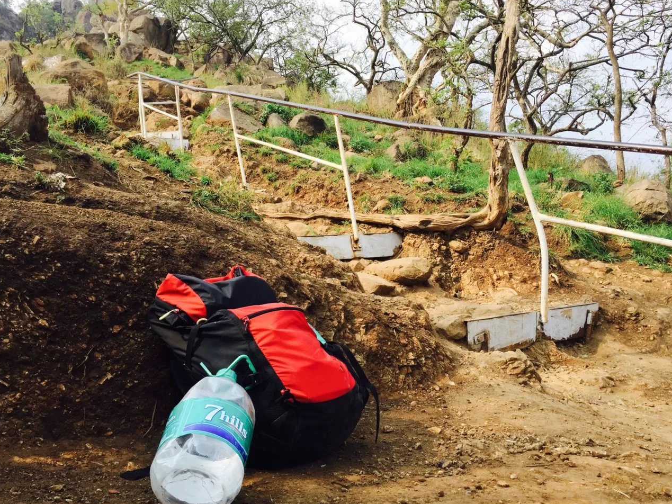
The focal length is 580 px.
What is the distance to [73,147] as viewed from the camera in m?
4.47

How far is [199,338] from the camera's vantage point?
2.19 m

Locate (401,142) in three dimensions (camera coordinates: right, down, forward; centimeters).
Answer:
(125, -210, 1108)

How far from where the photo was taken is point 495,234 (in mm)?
5797

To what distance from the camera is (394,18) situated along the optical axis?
1499 cm

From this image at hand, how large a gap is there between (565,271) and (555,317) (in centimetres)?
111

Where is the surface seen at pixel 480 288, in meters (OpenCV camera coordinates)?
(1.35, 0.34, 5.39)

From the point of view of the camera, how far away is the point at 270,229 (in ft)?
15.7

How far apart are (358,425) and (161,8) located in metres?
24.2

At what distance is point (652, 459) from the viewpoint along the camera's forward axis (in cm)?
236

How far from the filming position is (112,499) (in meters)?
1.70

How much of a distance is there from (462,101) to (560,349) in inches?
390

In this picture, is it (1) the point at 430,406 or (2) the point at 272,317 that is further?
(1) the point at 430,406

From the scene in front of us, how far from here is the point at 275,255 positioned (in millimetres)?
3909

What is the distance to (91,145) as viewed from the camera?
617cm

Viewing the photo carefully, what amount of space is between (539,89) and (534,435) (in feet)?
51.7

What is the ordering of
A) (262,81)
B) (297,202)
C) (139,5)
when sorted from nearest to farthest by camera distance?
(297,202), (262,81), (139,5)

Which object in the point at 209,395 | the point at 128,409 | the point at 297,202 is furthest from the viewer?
the point at 297,202

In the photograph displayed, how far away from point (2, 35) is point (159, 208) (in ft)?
140

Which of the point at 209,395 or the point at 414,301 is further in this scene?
the point at 414,301

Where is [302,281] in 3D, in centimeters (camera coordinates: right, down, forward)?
(-20, 17, 338)

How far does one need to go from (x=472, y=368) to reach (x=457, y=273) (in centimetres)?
215
